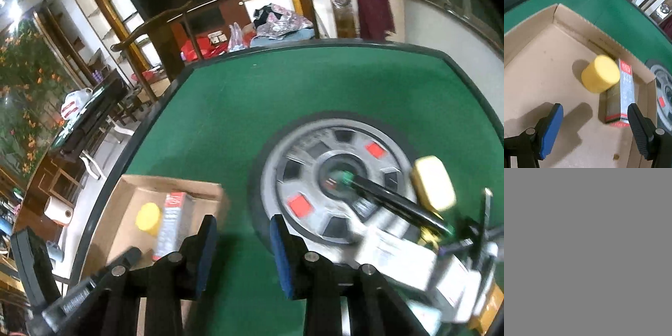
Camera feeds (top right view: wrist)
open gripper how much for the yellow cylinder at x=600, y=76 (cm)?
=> 5cm
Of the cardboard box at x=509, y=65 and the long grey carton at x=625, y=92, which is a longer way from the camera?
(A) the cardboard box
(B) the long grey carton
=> B
